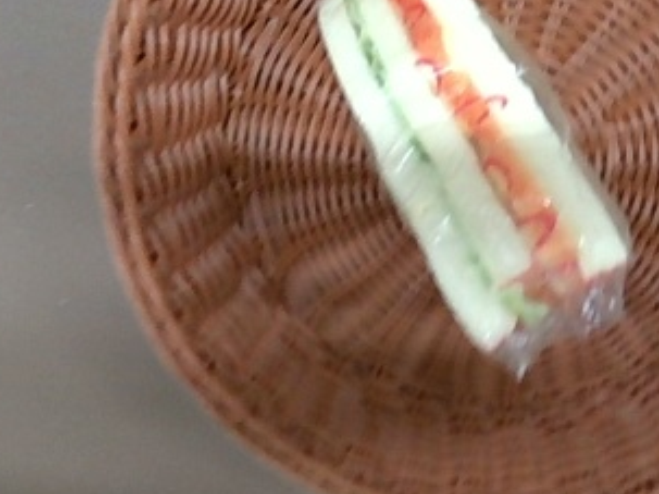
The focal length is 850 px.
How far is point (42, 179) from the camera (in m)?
0.354
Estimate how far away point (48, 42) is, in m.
0.337
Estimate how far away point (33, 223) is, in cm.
36.0
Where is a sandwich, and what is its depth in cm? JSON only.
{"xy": [470, 146], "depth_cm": 23.9}
